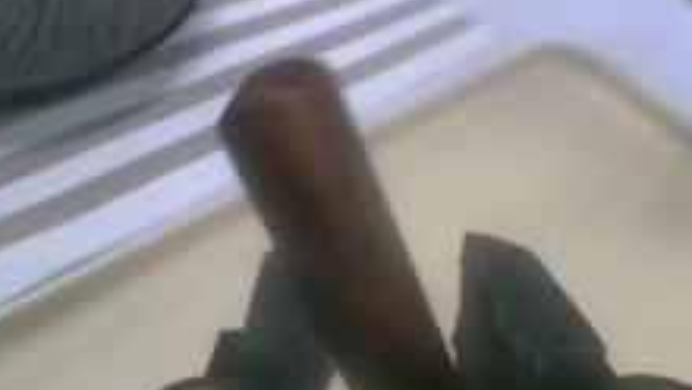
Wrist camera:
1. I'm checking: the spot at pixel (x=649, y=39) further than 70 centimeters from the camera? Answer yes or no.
no
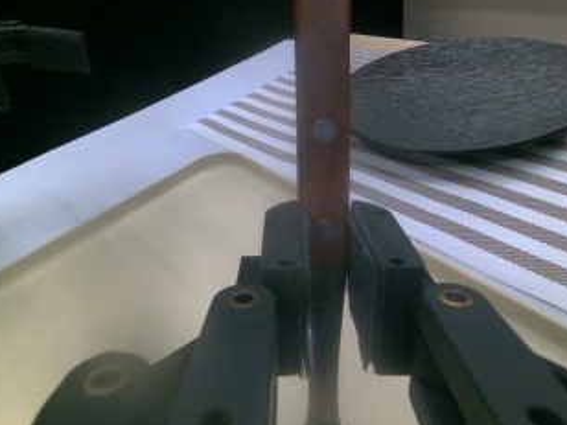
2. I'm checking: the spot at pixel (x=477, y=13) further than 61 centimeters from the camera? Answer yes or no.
yes
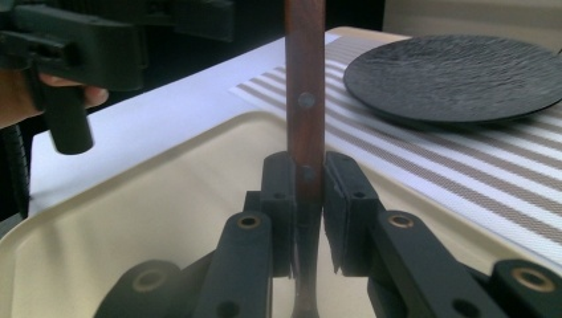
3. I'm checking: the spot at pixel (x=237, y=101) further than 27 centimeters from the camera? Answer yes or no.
yes
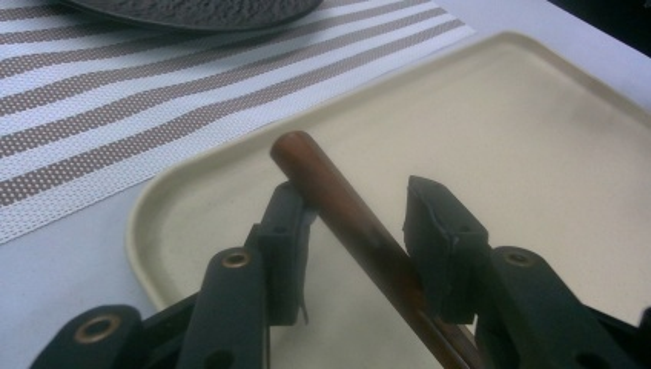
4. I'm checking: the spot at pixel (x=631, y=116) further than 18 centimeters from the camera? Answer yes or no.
yes
